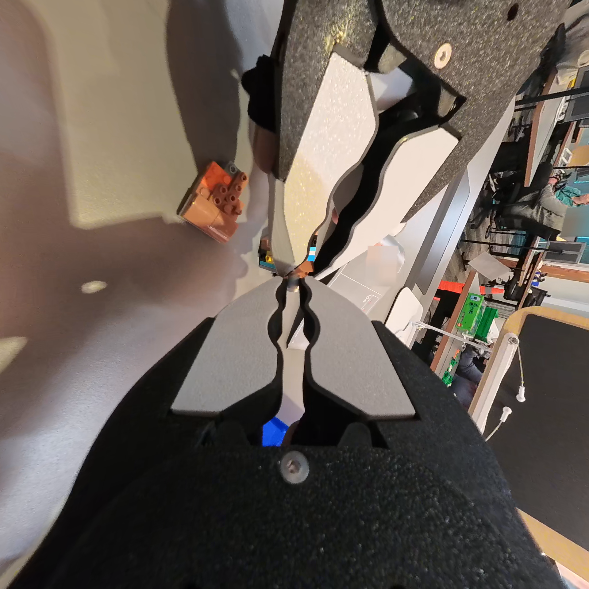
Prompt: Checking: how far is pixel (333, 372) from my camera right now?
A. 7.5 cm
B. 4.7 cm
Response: A

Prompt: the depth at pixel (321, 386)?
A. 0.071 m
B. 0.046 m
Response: A

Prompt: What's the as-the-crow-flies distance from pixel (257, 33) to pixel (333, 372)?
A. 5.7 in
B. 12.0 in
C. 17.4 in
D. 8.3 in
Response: D

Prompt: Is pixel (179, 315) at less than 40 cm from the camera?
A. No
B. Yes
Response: B

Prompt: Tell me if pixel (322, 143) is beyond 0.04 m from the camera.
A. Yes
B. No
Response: A

